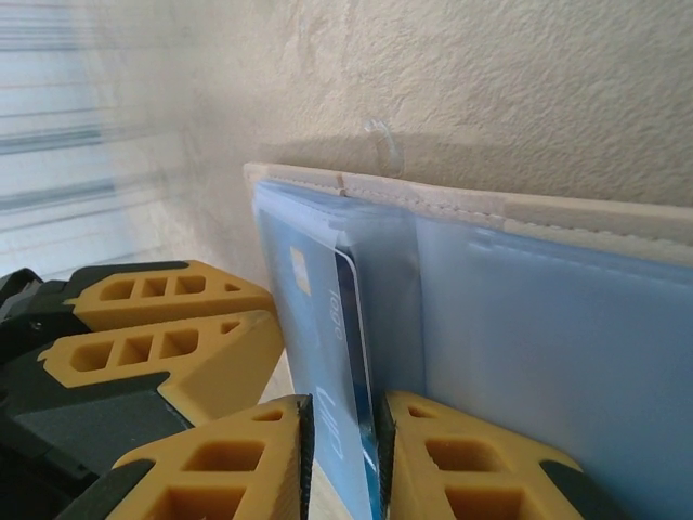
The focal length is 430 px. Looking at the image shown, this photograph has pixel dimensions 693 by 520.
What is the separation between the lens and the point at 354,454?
0.105 meters

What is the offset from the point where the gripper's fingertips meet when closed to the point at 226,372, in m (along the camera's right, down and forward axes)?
(-0.034, -0.001, 0.028)

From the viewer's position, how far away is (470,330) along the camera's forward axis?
78 millimetres

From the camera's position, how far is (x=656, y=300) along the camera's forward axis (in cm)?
5.3

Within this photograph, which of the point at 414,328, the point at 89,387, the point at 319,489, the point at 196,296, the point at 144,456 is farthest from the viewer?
the point at 319,489

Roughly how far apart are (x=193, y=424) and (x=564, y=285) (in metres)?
0.101

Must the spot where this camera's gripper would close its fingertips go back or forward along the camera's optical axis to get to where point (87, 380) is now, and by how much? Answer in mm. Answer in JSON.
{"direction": "forward", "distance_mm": 18}

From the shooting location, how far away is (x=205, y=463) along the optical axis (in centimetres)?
7.1

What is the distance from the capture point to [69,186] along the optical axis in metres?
0.577

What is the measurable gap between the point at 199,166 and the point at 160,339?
113 mm

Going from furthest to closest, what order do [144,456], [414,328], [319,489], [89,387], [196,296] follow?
[319,489] > [196,296] > [89,387] > [414,328] > [144,456]

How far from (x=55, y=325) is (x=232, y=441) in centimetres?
9.6

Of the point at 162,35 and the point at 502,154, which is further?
the point at 162,35

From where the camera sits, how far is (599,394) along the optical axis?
0.061 meters

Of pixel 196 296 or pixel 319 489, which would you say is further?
pixel 319 489

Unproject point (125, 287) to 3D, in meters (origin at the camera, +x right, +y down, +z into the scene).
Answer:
(-0.076, 0.010, 0.147)

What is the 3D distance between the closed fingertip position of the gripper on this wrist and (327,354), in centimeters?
1.4

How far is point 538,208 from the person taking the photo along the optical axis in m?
0.065

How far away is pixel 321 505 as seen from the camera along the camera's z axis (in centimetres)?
19.7

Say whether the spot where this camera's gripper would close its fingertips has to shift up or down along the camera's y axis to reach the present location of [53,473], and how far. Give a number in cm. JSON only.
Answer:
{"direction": "down", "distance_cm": 3.1}

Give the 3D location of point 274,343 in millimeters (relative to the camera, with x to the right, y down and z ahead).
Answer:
(-22, 28, 138)

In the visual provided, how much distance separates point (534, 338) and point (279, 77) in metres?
0.096

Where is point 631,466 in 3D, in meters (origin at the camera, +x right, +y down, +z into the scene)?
(0.041, 0.030, 0.061)

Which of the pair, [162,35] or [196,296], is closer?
[196,296]

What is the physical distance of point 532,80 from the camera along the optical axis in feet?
0.199

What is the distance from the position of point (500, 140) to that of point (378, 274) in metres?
0.032
